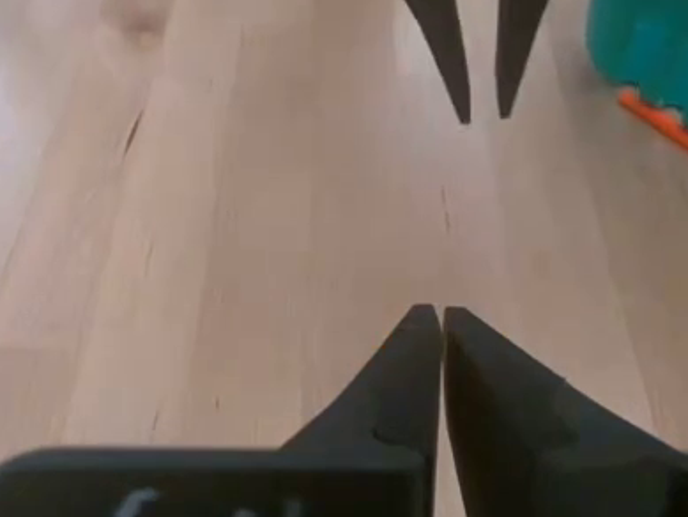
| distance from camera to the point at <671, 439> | 0.215 meters. |
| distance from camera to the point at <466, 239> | 0.270 meters. |
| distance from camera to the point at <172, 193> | 0.295 meters. |
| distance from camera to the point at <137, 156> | 0.310 meters. |
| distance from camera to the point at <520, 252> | 0.265 meters. |
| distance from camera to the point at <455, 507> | 0.209 meters. |
